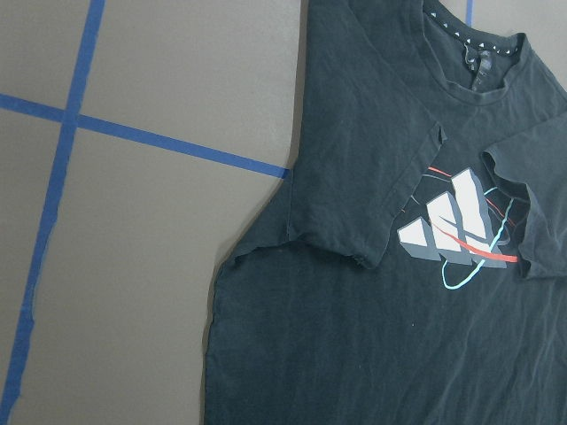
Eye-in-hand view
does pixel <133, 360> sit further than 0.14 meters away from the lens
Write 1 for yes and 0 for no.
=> 1
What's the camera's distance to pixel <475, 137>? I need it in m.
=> It's about 0.496 meters away.
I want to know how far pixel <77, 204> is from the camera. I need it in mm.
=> Roughly 299 millimeters from the viewpoint.
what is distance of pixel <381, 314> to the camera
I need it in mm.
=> 412 millimeters, roughly.
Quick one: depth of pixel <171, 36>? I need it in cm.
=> Maybe 33.9 centimeters.
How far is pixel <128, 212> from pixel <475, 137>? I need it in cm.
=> Looks like 40.3 centimeters.
